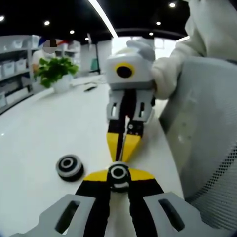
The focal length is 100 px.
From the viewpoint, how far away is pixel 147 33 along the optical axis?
3.624 metres

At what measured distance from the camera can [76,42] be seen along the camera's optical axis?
346.1cm

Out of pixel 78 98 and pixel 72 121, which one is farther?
pixel 78 98

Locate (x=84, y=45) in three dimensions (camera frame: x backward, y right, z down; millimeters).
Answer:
(-3939, -1588, -3485)

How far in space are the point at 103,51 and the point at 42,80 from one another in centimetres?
475.6

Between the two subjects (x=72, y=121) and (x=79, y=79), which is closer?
(x=72, y=121)

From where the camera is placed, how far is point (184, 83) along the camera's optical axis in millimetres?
209

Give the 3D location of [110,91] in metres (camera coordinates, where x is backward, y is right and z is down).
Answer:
(-0.189, -0.014, -0.050)

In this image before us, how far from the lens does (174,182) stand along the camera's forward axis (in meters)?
0.112

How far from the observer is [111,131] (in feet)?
0.525

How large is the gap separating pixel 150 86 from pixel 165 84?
8.1 centimetres

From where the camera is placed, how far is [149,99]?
0.162m

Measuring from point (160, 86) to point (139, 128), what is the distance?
0.125m

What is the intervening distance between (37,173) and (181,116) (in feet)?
1.019

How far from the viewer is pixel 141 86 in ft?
0.537

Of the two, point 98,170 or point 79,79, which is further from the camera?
point 79,79

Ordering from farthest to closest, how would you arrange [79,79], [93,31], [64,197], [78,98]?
1. [93,31]
2. [79,79]
3. [78,98]
4. [64,197]

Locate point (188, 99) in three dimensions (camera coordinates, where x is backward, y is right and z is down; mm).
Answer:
(-191, 155, -42)

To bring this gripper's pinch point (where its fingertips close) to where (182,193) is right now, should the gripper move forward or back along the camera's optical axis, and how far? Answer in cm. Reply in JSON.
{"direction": "back", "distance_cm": 2.1}

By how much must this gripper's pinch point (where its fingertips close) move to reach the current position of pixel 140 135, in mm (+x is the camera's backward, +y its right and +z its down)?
(-30, 29, -37)

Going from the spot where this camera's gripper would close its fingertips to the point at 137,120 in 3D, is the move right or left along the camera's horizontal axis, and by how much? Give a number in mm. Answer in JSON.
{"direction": "right", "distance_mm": 26}

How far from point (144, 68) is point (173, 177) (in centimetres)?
16.3

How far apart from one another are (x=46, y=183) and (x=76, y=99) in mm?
436

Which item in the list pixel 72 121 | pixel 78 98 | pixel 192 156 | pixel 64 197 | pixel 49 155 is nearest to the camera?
pixel 64 197

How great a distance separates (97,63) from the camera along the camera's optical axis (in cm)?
185.1

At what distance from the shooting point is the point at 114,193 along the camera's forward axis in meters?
0.109

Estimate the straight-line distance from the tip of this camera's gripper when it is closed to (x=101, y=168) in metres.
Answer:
0.045
